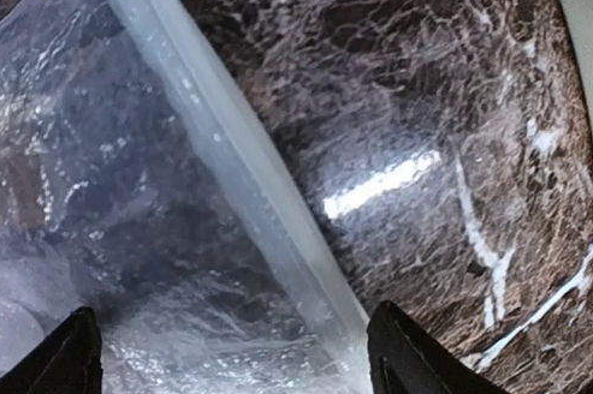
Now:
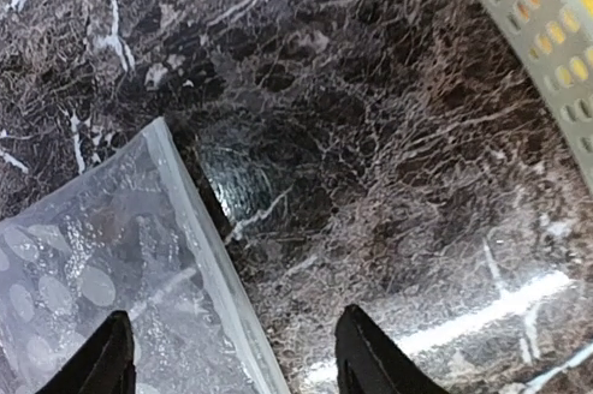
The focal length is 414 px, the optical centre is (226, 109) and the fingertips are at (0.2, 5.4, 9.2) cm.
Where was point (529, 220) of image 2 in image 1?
[515, 126]
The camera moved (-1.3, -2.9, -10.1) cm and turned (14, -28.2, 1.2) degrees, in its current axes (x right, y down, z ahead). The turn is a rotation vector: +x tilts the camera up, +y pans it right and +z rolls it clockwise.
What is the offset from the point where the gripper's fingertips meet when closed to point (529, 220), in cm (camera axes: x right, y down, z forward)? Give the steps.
Same point in image 1: (515, 126)
Lens distortion: large, but it has little effect on this depth
Without the rotation = (515, 126) rotated by (-14, 28.2, -1.2) degrees = (1092, 279)
Shift in x = 1092 − 529 = 563 px
Pixels from centre = 1092 − 226 = 866 px
Depth = (focal length × move right − pixels from centre × move ahead) / shift = (414 × (-1.3) − 866 × (-10.1)) / 563 = (-538.2 − (-8746.6)) / 563 = 8208.4 / 563 = 14.6 cm
Right of the camera ≈ 13.6 cm
Down from the camera ≈ 5.0 cm
From the fingertips = (right, down, depth) − fingertips = (13.6, 5.0, 14.6) − (0.2, 5.4, 9.2) = (13.4, -0.4, 5.4) cm
Would the fingertips close on that exact spot? no
